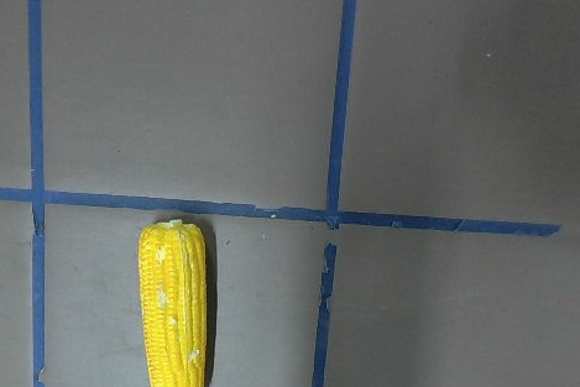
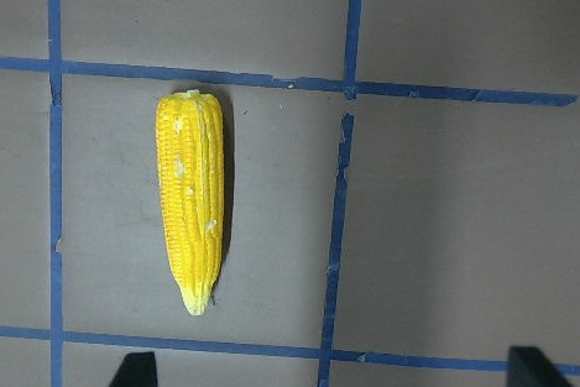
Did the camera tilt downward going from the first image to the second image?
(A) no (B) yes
B
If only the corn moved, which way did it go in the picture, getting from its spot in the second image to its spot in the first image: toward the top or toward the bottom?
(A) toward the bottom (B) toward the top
A
